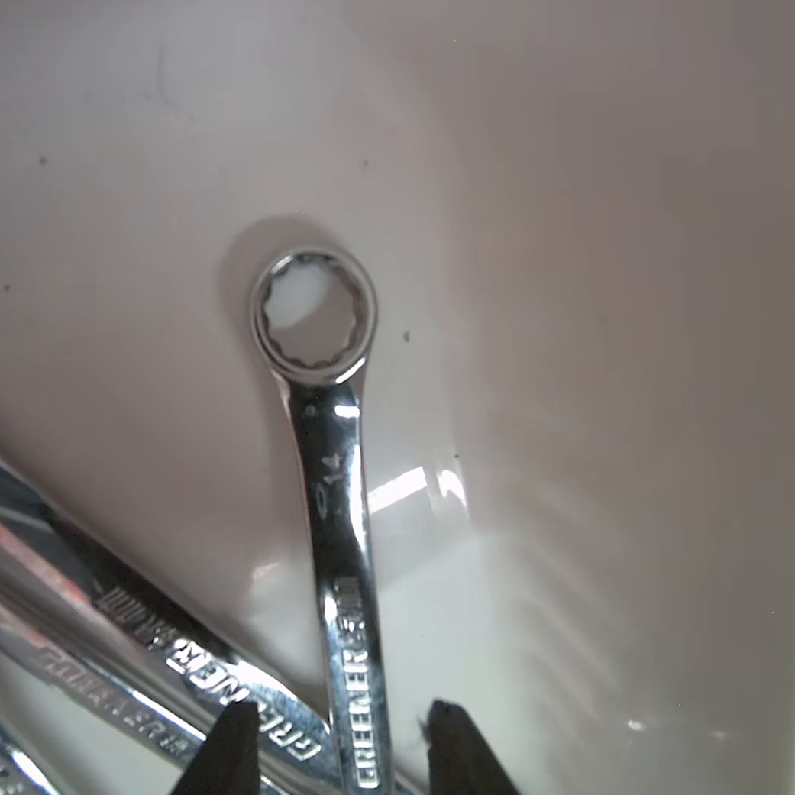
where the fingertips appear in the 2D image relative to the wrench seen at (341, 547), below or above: Below.
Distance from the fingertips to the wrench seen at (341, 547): 3.2 centimetres.
